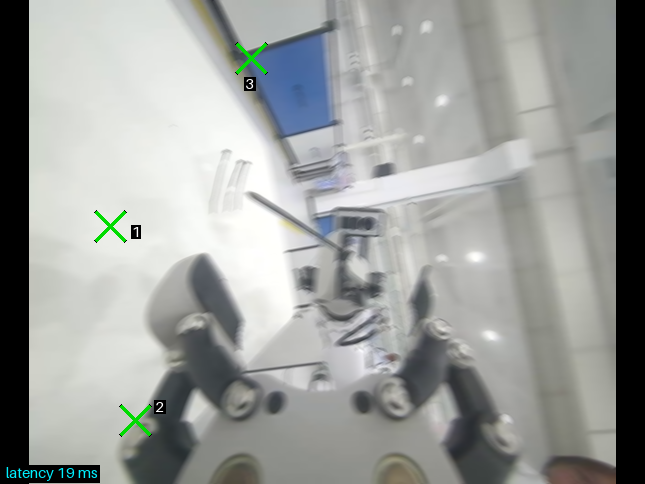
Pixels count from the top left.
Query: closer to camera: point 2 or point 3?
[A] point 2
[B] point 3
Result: A
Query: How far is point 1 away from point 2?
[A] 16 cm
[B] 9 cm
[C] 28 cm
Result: A
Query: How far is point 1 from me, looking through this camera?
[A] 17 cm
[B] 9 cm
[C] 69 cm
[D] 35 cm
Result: A
